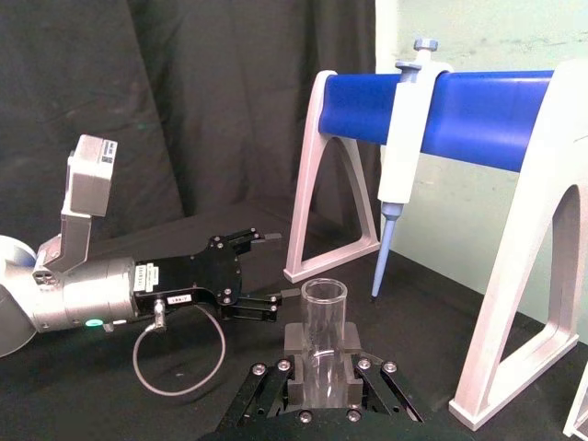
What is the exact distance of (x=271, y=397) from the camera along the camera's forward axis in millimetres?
125

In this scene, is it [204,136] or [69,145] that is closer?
[69,145]

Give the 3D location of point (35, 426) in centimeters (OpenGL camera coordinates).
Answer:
(-24.3, -19.4, -33.6)

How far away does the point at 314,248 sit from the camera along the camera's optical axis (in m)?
0.61

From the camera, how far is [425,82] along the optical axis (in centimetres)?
29.5

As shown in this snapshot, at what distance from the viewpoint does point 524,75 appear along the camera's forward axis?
10.00 inches

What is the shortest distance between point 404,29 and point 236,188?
494 millimetres

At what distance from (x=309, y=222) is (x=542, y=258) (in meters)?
0.44

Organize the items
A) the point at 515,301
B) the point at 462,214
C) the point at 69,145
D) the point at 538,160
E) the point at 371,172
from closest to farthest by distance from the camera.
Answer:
the point at 538,160
the point at 515,301
the point at 69,145
the point at 462,214
the point at 371,172

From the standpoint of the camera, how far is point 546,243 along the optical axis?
65.7 centimetres

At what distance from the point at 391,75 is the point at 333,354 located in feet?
1.00

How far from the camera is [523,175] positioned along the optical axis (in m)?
0.24

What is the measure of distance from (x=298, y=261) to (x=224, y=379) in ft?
0.65

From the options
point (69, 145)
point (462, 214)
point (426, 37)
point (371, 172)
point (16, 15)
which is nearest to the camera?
point (16, 15)

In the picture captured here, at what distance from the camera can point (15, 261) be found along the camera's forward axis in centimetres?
30.7

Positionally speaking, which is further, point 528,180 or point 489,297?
point 489,297

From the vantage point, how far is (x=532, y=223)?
0.24 m

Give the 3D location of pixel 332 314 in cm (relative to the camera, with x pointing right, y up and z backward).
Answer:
(1.5, -3.6, -14.0)

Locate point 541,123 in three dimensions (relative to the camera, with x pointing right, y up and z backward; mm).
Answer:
(161, 63, -234)

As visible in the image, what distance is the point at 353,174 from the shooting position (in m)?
0.52

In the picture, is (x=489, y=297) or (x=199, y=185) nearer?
(x=489, y=297)

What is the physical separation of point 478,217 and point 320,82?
0.50 metres

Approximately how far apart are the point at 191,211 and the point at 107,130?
23.2 cm
